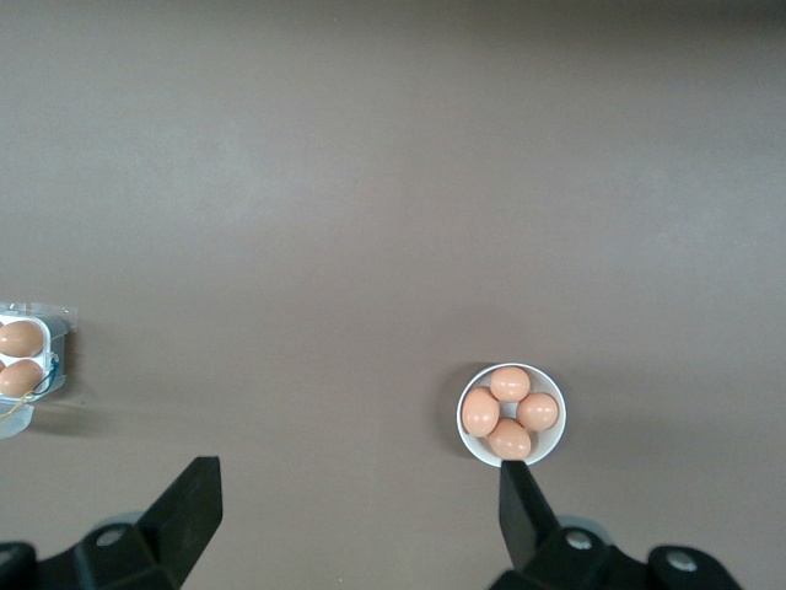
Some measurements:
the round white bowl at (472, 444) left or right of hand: Right.
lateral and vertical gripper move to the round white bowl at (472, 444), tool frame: Right by 3.9in and down by 5.7in.
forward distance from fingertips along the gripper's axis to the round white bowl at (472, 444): 13.8in.
